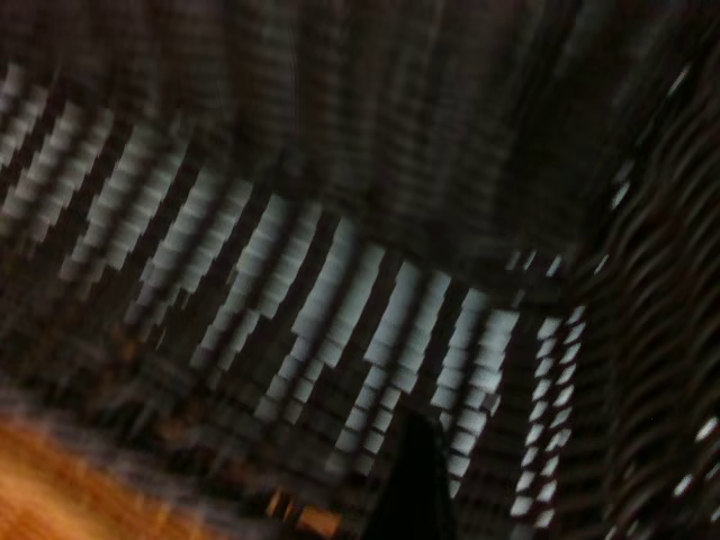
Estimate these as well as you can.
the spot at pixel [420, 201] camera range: 217 mm
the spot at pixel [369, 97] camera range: 201 mm
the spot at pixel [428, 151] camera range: 205 mm
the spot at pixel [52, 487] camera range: 222 mm
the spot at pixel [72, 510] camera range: 223 mm
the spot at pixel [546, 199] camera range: 200 mm
